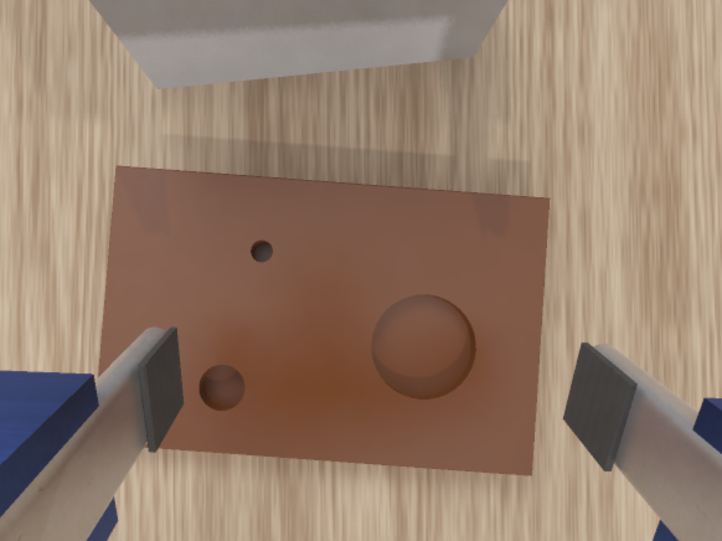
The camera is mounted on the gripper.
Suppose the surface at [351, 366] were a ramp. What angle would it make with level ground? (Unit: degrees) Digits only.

0

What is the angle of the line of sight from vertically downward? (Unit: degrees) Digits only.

7

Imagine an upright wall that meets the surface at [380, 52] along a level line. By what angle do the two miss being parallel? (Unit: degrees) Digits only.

0

